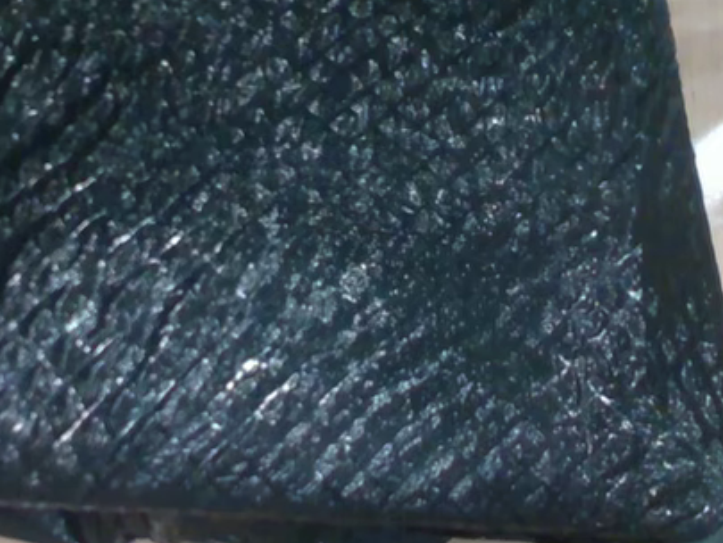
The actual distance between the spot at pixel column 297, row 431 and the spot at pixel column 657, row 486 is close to 8.2 cm.
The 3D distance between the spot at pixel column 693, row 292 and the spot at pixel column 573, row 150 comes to 4.6 cm.
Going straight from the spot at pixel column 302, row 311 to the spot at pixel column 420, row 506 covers 5.1 cm.
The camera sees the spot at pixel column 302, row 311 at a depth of 25.0 cm.
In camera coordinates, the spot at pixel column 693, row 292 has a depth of 27.7 cm.
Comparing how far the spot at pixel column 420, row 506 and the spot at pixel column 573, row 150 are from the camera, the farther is the spot at pixel column 573, row 150.
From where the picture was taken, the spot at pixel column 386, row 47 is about 29.4 cm away.
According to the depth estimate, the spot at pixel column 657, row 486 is 25.0 cm from the camera.
